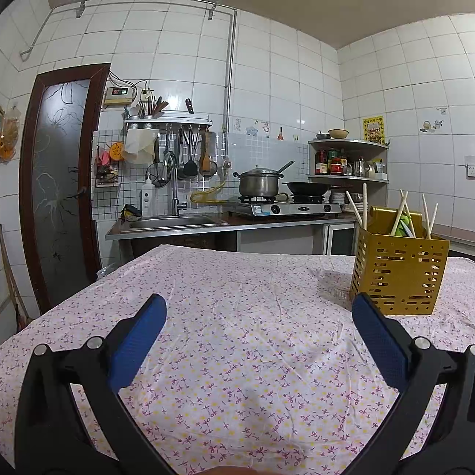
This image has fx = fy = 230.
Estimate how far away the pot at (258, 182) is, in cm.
138.0
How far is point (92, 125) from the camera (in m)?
1.04
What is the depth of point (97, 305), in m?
0.28
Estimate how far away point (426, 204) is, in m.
1.46
